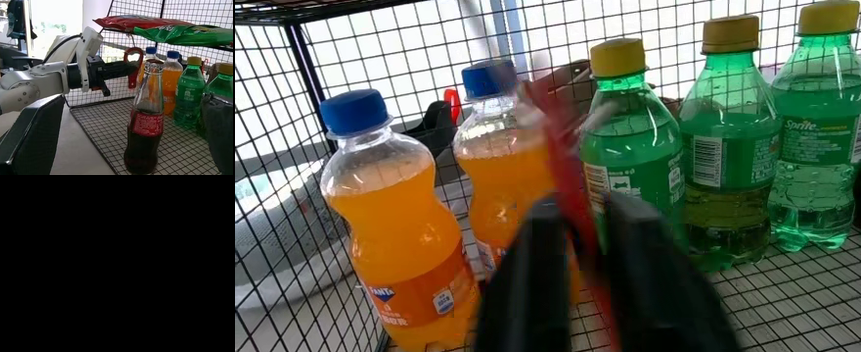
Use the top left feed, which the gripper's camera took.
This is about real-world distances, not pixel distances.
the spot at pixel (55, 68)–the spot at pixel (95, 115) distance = 7.4 inches.
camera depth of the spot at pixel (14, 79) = 11.5 inches.
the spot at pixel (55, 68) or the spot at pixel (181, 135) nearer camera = The spot at pixel (55, 68).
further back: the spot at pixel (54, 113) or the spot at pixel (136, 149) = The spot at pixel (136, 149).
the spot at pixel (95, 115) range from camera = 18.9 inches.
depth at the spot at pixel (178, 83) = 17.0 inches.
